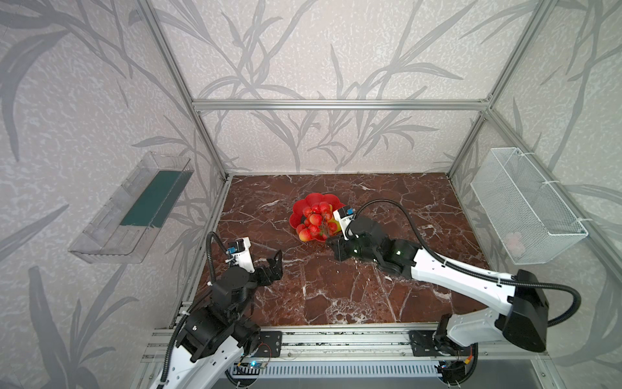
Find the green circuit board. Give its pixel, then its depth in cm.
(253, 364), 72.0 cm
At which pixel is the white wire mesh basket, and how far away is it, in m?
(521, 219), 0.813 m
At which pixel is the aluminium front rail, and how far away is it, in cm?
(313, 345), 76.8 cm
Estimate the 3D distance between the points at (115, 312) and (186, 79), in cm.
78.9
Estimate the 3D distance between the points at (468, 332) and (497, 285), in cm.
22.0
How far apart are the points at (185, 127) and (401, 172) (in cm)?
102.6
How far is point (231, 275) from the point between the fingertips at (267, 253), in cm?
20.5
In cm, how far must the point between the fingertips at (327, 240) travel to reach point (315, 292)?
23.9
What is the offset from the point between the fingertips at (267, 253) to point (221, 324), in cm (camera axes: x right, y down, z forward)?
-3.8, 9.2, -22.3
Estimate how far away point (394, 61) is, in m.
0.862
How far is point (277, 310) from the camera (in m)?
0.823
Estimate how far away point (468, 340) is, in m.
0.599
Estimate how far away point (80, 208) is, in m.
0.553
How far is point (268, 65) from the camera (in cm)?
86.8
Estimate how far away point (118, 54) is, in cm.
64.9
